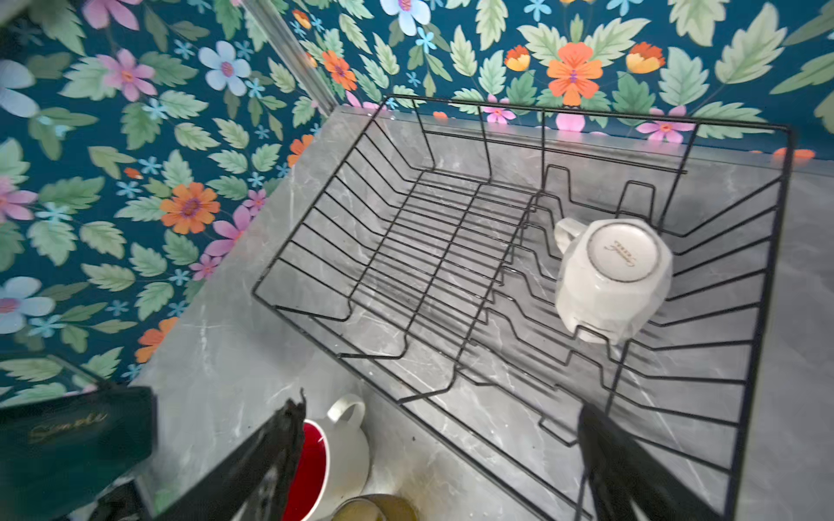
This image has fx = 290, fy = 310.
Q1. Would panning the wrist camera slightly right bring the white ceramic mug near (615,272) nearer the image centre?
A) no
B) yes
A1. B

Q2. Say the white ceramic mug is blown leftward. Does it drift toward the middle or the edge of the image?
A) the edge
B) the middle
A2. B

